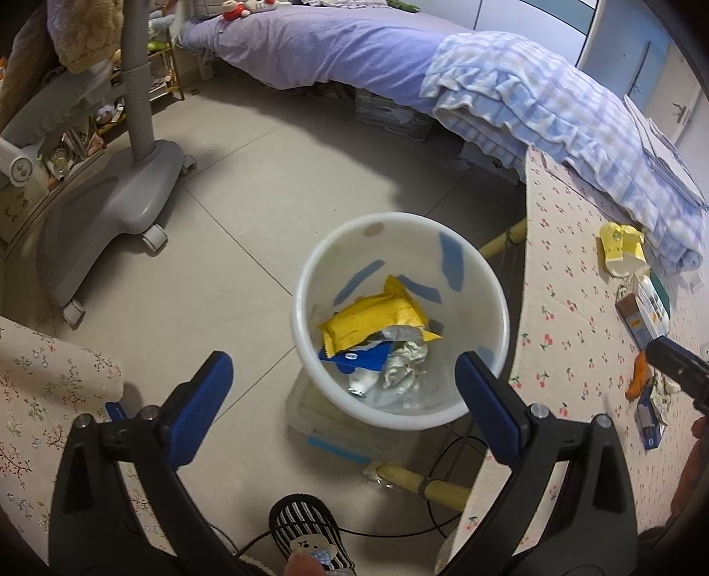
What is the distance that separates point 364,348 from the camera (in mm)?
308

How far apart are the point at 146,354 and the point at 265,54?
972 millimetres

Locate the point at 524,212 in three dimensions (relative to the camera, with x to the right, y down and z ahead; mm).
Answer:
(588, -217, 729)

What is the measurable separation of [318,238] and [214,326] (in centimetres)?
29.6

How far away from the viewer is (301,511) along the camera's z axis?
1.037 feet

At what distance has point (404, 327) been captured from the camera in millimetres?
285

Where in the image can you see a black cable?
(430, 467)

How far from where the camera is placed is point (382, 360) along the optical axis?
289 millimetres

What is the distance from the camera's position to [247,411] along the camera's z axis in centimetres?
42.1

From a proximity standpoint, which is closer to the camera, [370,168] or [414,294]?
[414,294]

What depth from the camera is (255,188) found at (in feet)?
2.21

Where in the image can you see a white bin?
(399, 239)

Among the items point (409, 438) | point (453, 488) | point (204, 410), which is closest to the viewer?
point (204, 410)

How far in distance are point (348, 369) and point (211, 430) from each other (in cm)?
30.7

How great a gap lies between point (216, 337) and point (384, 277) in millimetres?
354

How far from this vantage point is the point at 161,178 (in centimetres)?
55.5

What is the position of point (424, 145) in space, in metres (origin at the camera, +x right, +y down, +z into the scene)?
(0.276, -0.456, 0.826)

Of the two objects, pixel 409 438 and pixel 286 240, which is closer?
pixel 409 438

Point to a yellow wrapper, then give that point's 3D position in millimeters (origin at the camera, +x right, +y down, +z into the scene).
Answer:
(372, 319), at (33, 46, 308)

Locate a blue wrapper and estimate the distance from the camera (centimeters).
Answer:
(361, 359), 29.9 centimeters

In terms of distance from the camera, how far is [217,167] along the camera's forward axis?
71.4 cm

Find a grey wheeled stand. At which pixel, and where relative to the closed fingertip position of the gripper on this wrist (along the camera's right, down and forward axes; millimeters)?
(132, 177), offset (-562, -307, 396)

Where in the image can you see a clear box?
[336,434]
